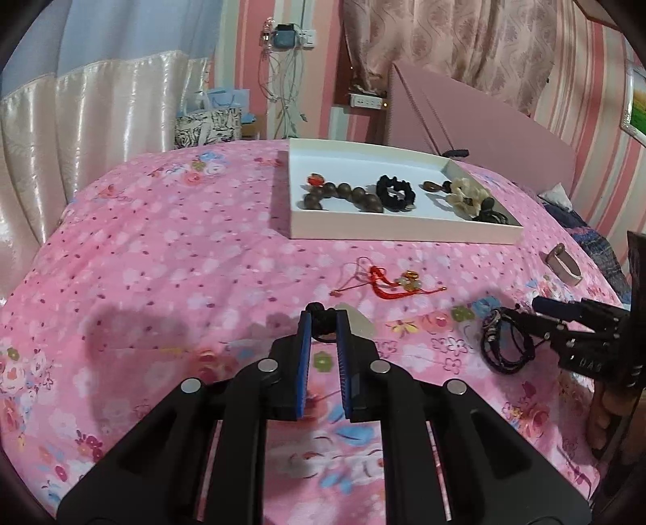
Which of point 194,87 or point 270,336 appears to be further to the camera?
point 194,87

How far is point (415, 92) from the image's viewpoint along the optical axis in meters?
0.877

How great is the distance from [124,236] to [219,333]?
163mm

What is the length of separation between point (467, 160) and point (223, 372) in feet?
4.489

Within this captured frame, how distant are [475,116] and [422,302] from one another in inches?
51.13

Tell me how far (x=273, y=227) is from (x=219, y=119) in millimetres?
566

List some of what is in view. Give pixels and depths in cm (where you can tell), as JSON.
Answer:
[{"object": "pale jade pendant", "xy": [357, 321]}, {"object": "pink headboard", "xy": [485, 121], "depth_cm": 98.3}, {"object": "white tray", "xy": [404, 232], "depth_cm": 25.3}, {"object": "patterned box", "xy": [208, 127], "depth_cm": 58.5}, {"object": "black scrunchie", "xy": [396, 194]}, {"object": "red cord charm", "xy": [390, 282]}]

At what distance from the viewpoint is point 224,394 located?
0.067 m

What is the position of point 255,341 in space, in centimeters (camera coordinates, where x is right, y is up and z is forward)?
(-4.5, -5.6, 15.6)

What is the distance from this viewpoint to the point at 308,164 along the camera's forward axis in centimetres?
38.2

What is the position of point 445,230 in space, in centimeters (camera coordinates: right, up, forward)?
(13.9, 3.0, 25.8)

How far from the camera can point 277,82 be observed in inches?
34.18

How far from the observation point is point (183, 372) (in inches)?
5.04

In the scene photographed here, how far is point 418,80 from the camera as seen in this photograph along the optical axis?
0.850m

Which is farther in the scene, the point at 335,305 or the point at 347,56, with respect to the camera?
the point at 347,56

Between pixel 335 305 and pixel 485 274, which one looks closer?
pixel 335 305

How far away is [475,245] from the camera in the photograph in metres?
0.276

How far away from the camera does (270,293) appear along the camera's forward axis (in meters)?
0.190
